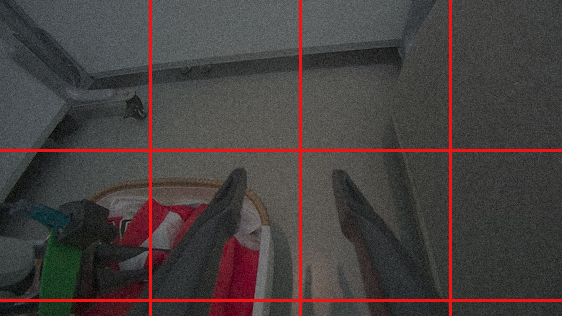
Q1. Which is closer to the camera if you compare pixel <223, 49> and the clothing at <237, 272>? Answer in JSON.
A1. {"estimate": "clothing at <237, 272>"}

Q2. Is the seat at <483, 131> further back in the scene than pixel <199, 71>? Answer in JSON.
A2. {"estimate": false}

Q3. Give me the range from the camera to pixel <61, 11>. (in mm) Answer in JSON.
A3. {"estimate_mm": 503}

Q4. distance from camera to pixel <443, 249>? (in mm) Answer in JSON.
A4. {"estimate_mm": 212}

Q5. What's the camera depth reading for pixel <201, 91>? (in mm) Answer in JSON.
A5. {"estimate_mm": 649}

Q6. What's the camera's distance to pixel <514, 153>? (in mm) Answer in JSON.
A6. {"estimate_mm": 139}

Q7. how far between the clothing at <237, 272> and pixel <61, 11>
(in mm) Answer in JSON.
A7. {"estimate_mm": 750}

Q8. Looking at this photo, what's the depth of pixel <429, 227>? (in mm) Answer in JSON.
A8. {"estimate_mm": 242}

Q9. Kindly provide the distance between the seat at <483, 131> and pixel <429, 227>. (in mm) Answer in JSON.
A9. {"estimate_mm": 127}

